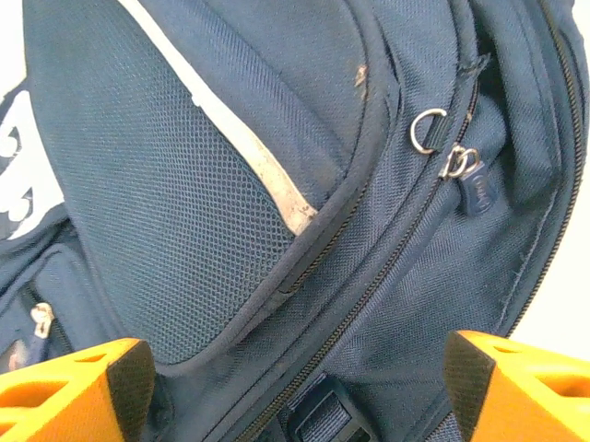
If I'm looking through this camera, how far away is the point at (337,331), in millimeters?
128 millimeters

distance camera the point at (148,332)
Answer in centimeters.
13.8 centimeters

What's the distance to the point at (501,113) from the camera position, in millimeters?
138 millimeters

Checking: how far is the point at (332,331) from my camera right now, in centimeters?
12.7 centimeters

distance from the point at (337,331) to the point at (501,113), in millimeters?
104 millimeters

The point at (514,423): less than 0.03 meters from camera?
Nope

